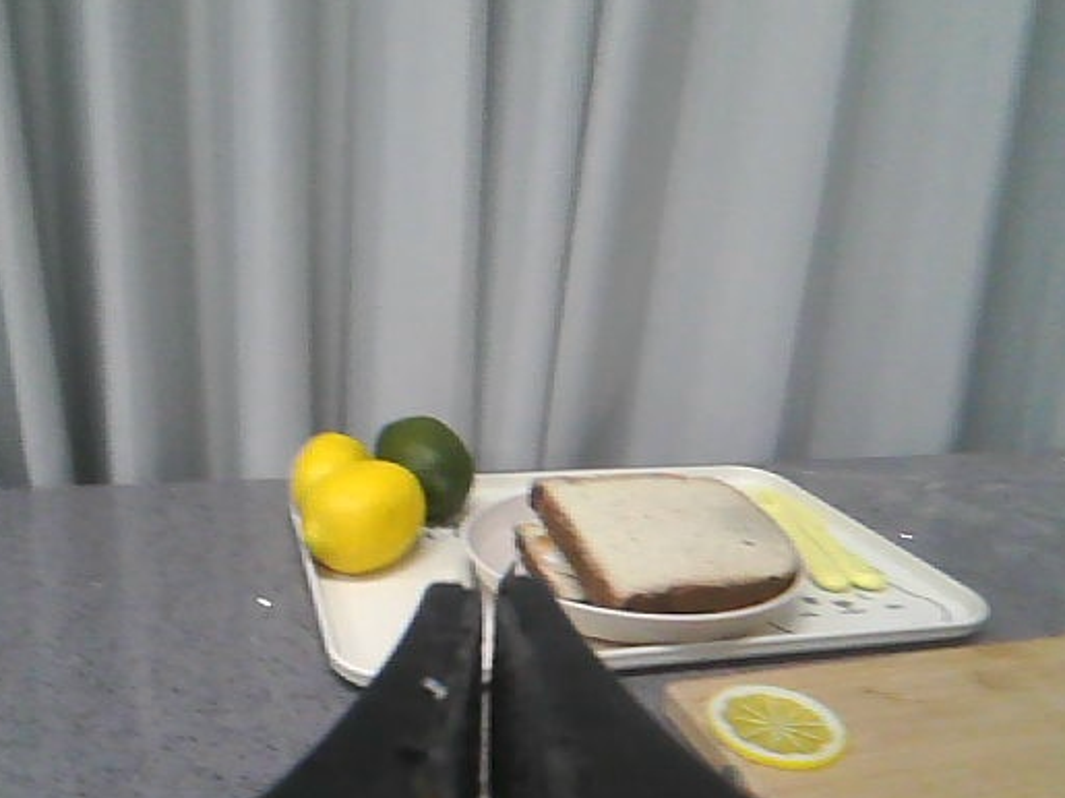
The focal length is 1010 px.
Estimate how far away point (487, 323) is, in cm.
79.5
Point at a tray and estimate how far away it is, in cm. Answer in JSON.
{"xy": [364, 610], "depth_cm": 55.8}
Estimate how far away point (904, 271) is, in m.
0.906
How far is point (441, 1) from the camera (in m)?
0.696
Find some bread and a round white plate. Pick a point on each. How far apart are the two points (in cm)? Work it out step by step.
Bread: pixel (654, 542), depth ≈ 55.6 cm
Round white plate: pixel (489, 532), depth ≈ 64.5 cm
Offset across the image ≈ 9.0 cm
Depth offset = 64.5 − 55.6 = 8.9 cm
Distance = √(offset across the image² + depth offset²) = √(9.0² + 8.9²) = 12.7 cm
